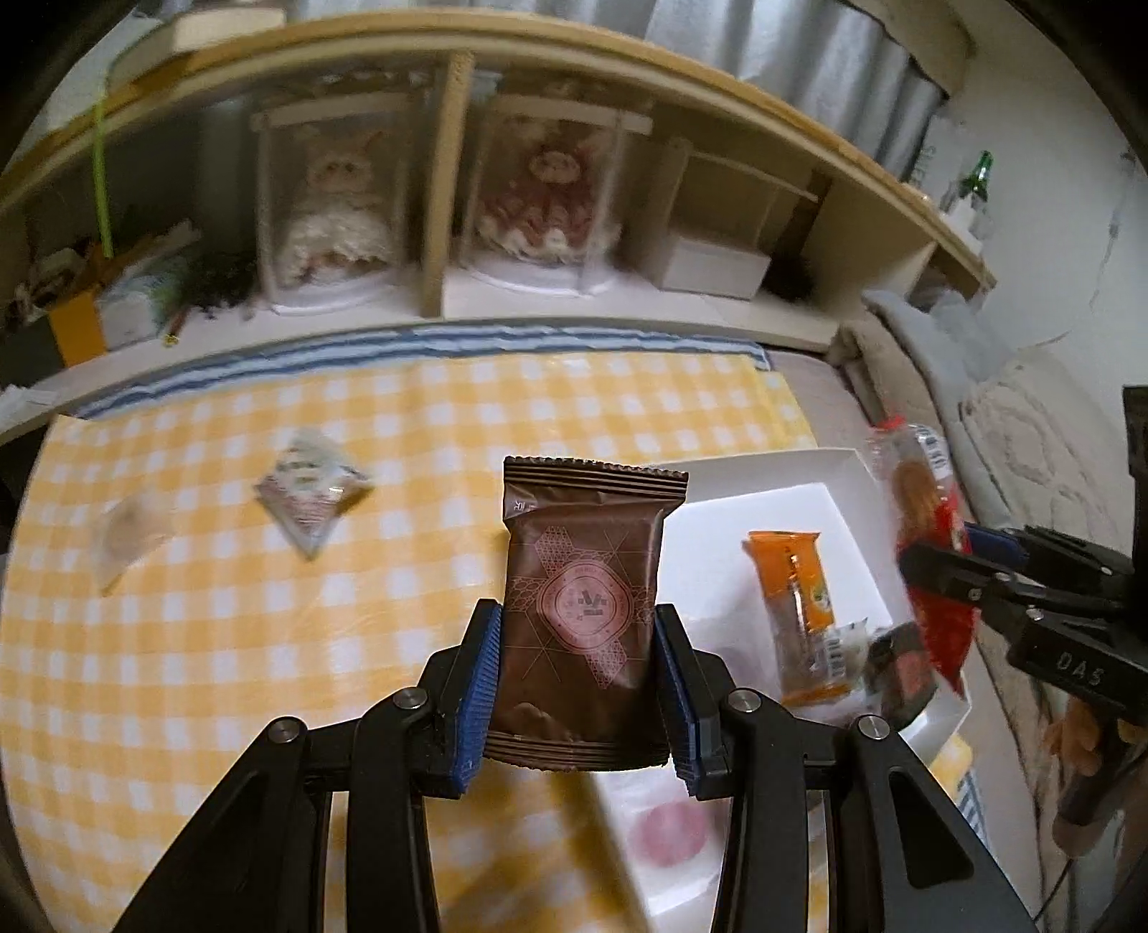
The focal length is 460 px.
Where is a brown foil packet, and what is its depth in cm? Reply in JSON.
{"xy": [575, 704], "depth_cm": 10.0}
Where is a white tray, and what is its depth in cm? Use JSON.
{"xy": [823, 490], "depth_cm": 38.0}
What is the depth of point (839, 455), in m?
0.358
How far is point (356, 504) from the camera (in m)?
0.261
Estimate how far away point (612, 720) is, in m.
0.097
